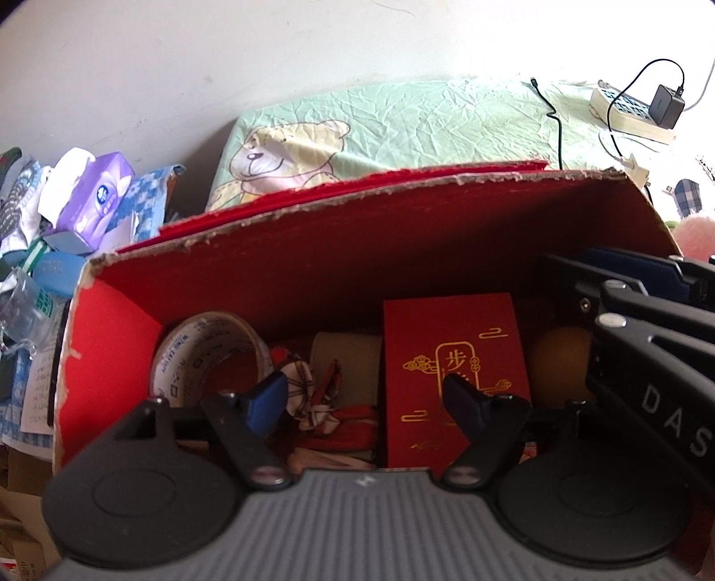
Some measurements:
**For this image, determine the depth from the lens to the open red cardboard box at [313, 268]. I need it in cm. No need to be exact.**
17 centimetres

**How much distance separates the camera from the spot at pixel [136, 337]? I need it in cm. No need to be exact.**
16 centimetres

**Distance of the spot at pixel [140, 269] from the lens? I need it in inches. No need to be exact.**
5 inches

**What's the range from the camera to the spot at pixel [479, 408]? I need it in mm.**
101 millimetres

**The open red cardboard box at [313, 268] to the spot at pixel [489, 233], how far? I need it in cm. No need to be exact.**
9 centimetres

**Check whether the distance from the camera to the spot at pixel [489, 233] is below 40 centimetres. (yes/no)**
Yes

